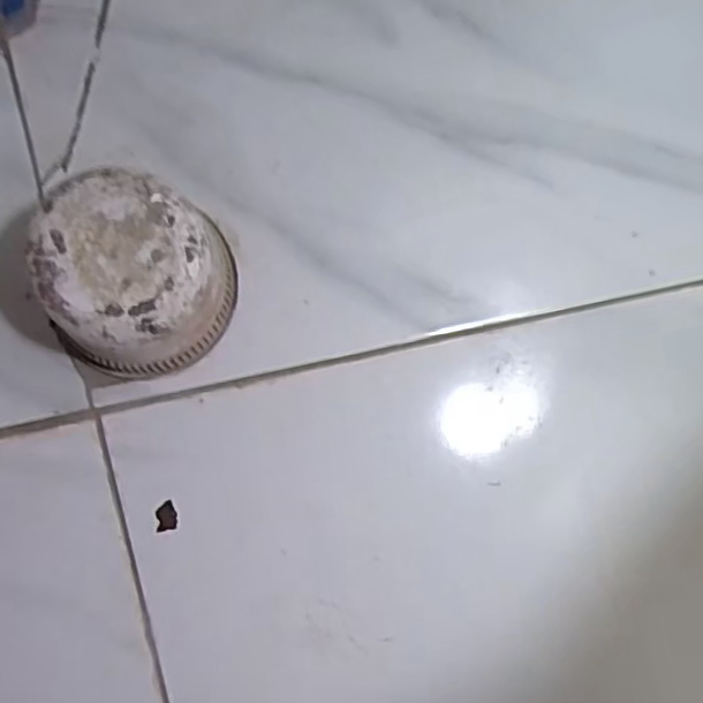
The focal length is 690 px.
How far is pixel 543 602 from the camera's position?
382 millimetres

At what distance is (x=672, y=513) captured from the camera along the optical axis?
39.5 centimetres

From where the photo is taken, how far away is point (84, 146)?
0.368 meters

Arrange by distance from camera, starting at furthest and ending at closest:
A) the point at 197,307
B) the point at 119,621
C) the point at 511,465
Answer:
1. the point at 511,465
2. the point at 119,621
3. the point at 197,307

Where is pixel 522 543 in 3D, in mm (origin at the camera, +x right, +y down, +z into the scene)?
(98, 110, 381)

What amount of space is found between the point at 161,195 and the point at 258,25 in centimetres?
14.1

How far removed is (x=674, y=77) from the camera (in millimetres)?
415

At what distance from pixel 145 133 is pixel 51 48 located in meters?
0.061

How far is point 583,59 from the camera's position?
40.7 centimetres

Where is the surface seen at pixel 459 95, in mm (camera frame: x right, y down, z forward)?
(60, -141, 397)

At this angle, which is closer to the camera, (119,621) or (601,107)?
(119,621)

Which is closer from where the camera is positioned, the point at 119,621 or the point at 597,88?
the point at 119,621

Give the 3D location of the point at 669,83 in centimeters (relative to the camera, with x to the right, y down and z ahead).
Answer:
(18.6, -15.5, 41.5)

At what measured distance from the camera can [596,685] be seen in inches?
14.95

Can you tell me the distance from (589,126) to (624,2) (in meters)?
0.074

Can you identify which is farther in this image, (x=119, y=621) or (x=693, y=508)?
(x=693, y=508)

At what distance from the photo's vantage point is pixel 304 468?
370mm

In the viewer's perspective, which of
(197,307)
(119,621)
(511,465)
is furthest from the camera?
(511,465)

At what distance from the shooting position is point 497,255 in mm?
394

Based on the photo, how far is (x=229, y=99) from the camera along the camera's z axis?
38.1cm

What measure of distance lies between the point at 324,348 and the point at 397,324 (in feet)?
0.139

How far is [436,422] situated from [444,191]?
128 millimetres

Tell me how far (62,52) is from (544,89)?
25.7 centimetres
